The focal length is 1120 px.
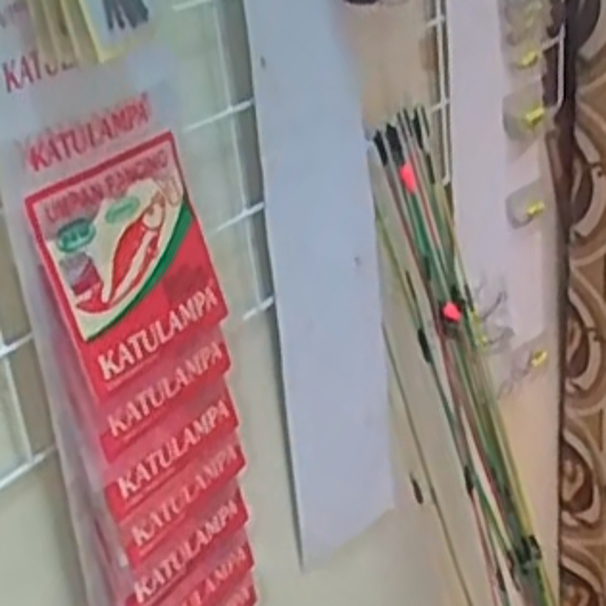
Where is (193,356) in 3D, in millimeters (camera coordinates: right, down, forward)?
(-55, 27, 569)

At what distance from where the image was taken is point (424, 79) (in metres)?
0.789

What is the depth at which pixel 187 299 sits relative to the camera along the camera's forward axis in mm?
562

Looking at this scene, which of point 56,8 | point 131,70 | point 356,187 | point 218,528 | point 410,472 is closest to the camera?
point 56,8

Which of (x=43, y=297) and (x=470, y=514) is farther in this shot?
(x=470, y=514)

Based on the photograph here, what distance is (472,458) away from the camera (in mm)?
800

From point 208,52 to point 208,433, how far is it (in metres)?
0.198

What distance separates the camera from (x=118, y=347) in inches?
20.62

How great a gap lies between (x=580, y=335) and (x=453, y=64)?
34.5 centimetres

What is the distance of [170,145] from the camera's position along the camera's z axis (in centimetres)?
55.5

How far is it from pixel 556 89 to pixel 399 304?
1.023 ft

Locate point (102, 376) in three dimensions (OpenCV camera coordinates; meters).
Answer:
(-0.090, 0.034, 0.519)

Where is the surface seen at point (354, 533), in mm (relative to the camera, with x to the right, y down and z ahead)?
(38, 169, 816)

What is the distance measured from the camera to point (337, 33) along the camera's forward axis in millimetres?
674

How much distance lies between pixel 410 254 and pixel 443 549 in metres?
0.232

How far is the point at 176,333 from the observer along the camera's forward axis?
1.815 feet

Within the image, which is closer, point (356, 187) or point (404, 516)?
point (356, 187)

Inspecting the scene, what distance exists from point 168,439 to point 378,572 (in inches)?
12.64

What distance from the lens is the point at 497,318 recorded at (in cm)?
89.0

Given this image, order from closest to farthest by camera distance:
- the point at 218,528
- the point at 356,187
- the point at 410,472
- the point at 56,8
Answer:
the point at 56,8
the point at 218,528
the point at 356,187
the point at 410,472

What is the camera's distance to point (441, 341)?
77.4 centimetres

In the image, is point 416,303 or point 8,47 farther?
point 416,303

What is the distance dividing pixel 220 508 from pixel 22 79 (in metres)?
0.257
